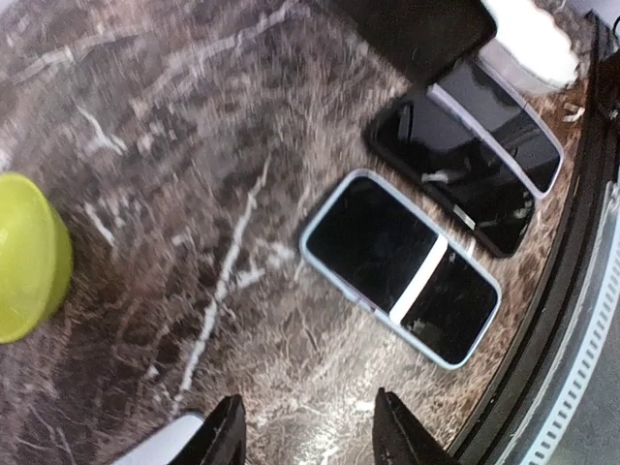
- What's the camera's distance to the point at 128,268?
A. 21.2cm
B. 13.2cm
- A
- What's the camera's distance to the point at 112,229?
A. 21.6cm
B. 56.7cm
C. 35.0cm
- A
- Depth estimate for the point at 315,27, please.
A. 26.4cm
B. 39.0cm
- A
- which is deeper the point at 128,96 or the point at 541,49
A. the point at 541,49
B. the point at 128,96
- A
- From where this photo was taken, how far away is the point at 543,37?
A. 26.6cm
B. 42.2cm
- A
- Depth of the point at 520,263 from the viewer?
A. 68.8cm
B. 40.5cm
C. 23.8cm
- C
